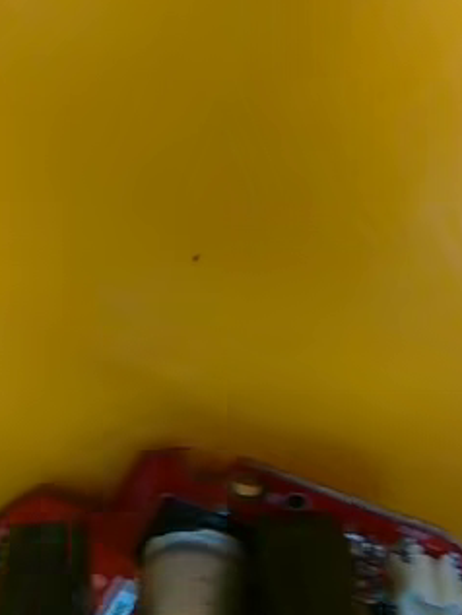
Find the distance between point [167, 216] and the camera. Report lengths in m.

0.085 m.

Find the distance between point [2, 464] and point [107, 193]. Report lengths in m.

0.049 m.

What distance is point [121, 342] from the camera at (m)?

0.097 m.

